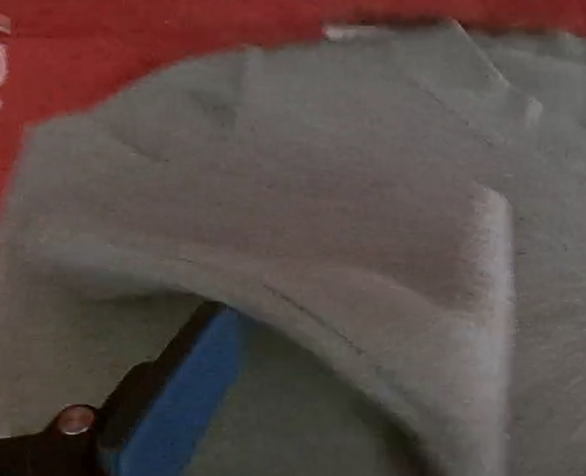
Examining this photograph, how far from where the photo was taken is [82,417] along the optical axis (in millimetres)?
86

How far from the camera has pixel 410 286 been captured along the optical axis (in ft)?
0.649

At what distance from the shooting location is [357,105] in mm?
235

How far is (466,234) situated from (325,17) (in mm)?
122

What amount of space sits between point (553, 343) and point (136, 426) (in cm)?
16.0

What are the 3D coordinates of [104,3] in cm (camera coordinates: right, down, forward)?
(-10.0, -10.9, 24.2)

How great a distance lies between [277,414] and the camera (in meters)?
0.184

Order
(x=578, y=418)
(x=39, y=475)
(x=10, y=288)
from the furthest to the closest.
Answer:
(x=10, y=288), (x=578, y=418), (x=39, y=475)

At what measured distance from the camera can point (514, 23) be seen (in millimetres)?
228

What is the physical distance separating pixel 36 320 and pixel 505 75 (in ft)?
0.767

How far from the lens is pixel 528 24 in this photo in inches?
8.92

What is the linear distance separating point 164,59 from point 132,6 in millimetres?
32

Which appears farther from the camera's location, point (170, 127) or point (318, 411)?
point (170, 127)

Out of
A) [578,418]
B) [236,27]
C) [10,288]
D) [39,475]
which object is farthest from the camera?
[236,27]

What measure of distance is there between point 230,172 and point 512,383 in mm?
139

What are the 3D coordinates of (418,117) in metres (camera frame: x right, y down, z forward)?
(0.055, -0.053, 0.230)

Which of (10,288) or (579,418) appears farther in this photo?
(10,288)

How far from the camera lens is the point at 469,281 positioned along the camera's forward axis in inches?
7.78

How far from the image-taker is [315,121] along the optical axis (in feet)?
0.767

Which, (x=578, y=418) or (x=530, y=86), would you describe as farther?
(x=530, y=86)

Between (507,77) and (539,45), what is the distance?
0.090ft

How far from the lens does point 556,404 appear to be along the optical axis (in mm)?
175

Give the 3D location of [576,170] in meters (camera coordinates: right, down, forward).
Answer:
(0.125, -0.028, 0.216)
